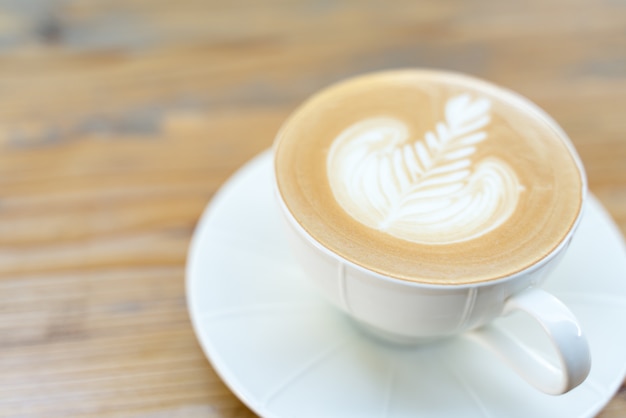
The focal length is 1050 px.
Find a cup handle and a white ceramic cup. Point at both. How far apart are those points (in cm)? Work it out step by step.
Cup handle: pixel (558, 338), depth: about 29.2 cm
White ceramic cup: pixel (454, 304), depth: about 30.5 cm
Gap across the image: about 2.8 cm
Depth gap = 30.5 - 29.2 = 1.3 cm
Straight-line distance = sqrt(gap across the image^2 + depth gap^2) = sqrt(2.8^2 + 1.3^2) = 3.1 cm
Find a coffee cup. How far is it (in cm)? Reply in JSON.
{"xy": [436, 210], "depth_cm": 32.5}
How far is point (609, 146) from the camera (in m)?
0.42
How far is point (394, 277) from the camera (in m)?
0.30
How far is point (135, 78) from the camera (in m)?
0.46
